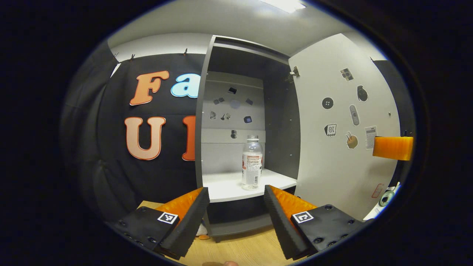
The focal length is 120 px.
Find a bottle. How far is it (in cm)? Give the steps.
Pixel: (252, 149)
Endpoints: (243, 162), (262, 163)
Size in the image = sqrt((262 - 243)**2 + (163 - 162)**2) = 19 px
True size ~ 6.0 cm
Depth = focal length * true size / size in the image = 120 * 6.0 / 19 = 37.9 cm
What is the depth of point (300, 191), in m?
0.355
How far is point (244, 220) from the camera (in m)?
0.383
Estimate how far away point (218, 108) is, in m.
0.591
